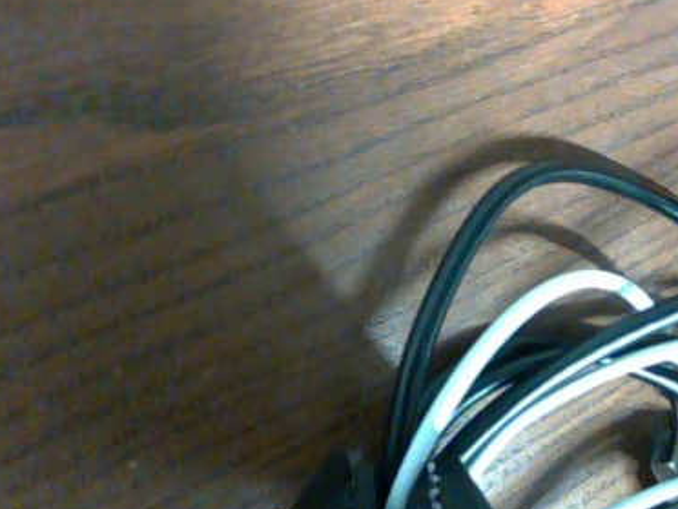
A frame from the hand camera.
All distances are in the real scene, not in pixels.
Please estimate how far the spot at (540, 363) lies from the spot at (155, 203). Tell me briefly.
roughly 6.7 centimetres
Please estimate how far the spot at (166, 425) lies from the spot at (622, 265). Tell me briefly.
roughly 8.9 centimetres
Please estimate how far the spot at (491, 316) lies from the spot at (259, 342). Tell me briefly.
roughly 4.2 centimetres
